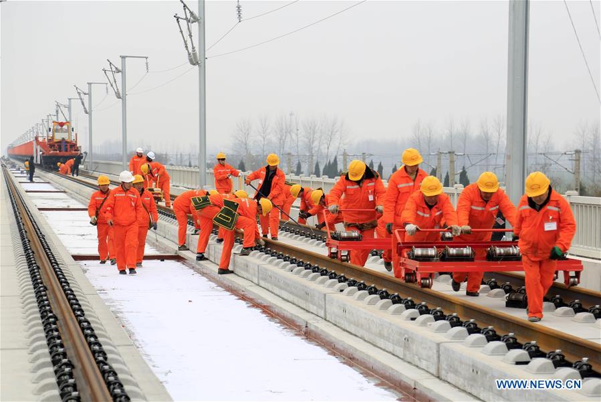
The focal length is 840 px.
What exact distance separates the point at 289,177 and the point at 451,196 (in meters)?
12.4

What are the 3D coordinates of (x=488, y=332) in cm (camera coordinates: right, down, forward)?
(174, 121, 777)

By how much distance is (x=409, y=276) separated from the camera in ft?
34.3

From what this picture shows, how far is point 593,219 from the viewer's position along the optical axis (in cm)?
1527

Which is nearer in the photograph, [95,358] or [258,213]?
[95,358]

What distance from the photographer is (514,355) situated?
6805 mm

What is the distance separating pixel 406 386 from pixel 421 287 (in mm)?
2607

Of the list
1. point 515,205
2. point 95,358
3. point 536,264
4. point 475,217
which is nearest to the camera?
point 95,358

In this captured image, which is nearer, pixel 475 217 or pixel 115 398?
pixel 115 398

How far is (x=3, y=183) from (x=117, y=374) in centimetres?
4753

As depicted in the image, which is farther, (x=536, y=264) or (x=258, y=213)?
(x=258, y=213)

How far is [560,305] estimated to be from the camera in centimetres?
979

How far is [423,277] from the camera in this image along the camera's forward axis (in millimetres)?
9914

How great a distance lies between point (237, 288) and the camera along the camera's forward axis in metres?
13.2

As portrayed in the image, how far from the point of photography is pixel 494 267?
10.0 metres

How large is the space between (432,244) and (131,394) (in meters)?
4.95

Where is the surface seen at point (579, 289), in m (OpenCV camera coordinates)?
(3.24, 1.03, 9.73)

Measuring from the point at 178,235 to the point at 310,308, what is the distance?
27.9 ft

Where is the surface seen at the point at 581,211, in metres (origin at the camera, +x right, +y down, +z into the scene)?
(5.26, 0.20, 15.73)

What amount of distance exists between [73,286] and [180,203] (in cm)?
521

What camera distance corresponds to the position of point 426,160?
33000 millimetres

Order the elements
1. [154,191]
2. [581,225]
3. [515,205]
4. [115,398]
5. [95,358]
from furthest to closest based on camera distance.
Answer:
1. [154,191]
2. [581,225]
3. [515,205]
4. [95,358]
5. [115,398]

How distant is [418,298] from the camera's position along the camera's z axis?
9891 millimetres
